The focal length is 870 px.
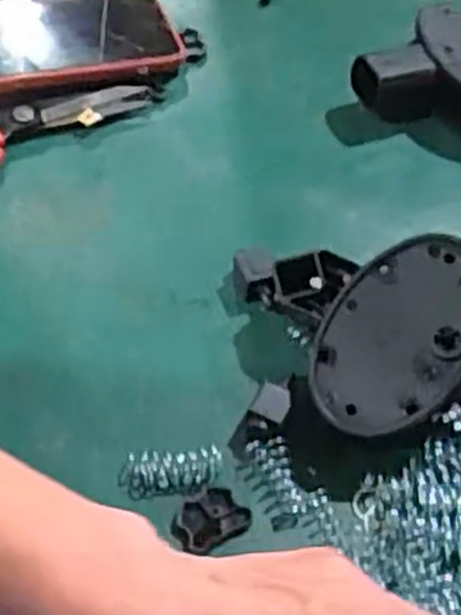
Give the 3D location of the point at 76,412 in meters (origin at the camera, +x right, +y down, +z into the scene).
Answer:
(-0.073, 0.050, 0.400)

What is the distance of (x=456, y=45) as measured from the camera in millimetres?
536

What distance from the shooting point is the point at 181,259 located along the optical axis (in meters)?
0.474

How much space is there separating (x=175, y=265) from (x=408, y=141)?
16.9 centimetres

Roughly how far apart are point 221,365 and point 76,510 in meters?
0.166

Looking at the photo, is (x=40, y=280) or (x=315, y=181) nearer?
(x=40, y=280)

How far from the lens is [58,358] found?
42.0 centimetres

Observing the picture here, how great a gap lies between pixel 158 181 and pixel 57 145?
68 mm

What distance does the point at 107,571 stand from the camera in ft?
0.863

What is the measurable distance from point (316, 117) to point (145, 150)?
0.108 meters

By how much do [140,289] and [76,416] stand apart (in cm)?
8.8

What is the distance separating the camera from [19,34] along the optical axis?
54.4 centimetres

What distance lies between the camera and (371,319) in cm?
40.3

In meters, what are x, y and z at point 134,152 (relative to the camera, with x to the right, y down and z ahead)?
(-0.058, -0.093, 0.522)

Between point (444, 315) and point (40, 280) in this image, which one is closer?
point (444, 315)

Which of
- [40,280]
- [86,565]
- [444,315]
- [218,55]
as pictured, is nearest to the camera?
[86,565]

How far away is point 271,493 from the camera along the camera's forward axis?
1.283 feet

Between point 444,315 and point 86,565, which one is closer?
point 86,565

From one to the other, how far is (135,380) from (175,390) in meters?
0.020

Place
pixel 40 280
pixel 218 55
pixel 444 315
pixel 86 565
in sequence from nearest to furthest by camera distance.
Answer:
pixel 86 565 → pixel 444 315 → pixel 40 280 → pixel 218 55

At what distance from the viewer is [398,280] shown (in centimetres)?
40.4

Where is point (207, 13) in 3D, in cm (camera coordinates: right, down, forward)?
(-1.7, -19.7, 59.6)

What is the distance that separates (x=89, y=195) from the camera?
1.632ft
